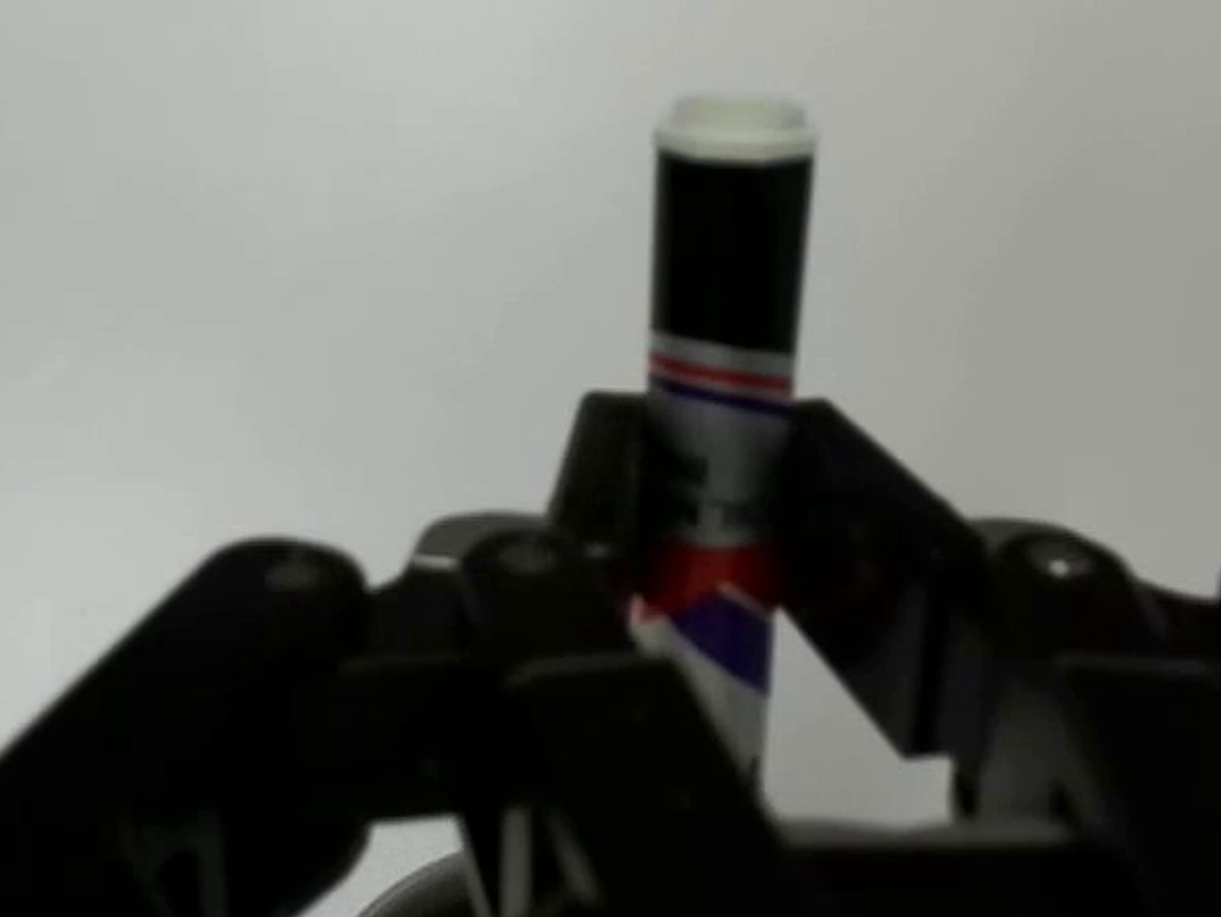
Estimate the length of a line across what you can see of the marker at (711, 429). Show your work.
Physical size ≈ 1.3 cm
Endpoints: (653, 425), (784, 436)
Size in the image = sqrt((784 - 653)^2 + (436 - 425)^2) = 131 px
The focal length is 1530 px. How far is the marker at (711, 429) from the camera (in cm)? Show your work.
Depth = focal length * physical size / size in the image = 1530 * 1.3 / 131 = 15.2 cm
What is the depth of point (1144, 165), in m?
0.453
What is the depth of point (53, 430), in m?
0.396
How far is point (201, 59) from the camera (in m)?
0.443
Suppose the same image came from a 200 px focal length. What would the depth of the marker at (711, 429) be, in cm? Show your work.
Depth = focal length * physical size / size in the image = 200 * 1.3 / 131 = 2.0 cm
